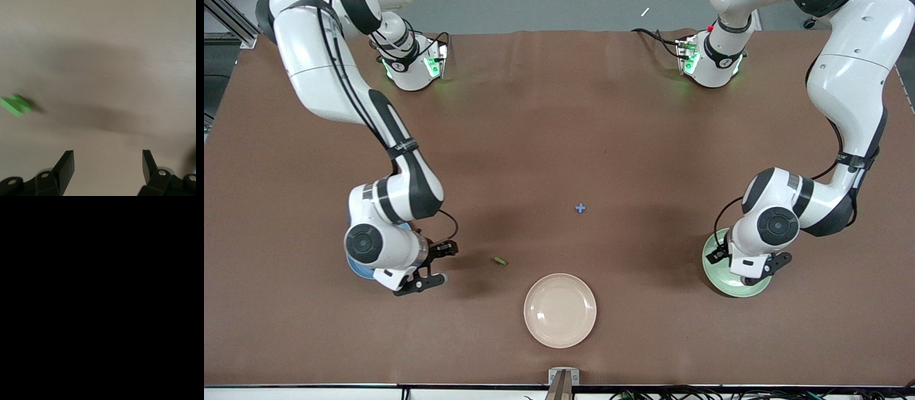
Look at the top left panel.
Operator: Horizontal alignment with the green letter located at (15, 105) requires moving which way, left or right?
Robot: left
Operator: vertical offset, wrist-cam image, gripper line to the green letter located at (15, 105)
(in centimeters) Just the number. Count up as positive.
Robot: +4.5
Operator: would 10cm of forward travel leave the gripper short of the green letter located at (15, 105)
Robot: no
